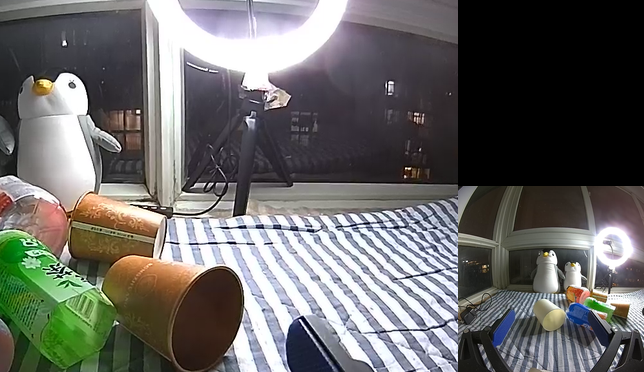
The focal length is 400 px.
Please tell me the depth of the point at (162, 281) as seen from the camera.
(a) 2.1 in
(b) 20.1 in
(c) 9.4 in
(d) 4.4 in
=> c
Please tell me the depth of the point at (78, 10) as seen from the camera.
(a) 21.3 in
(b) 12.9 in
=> a
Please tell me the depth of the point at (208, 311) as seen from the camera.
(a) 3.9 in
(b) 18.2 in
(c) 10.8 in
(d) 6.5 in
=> c
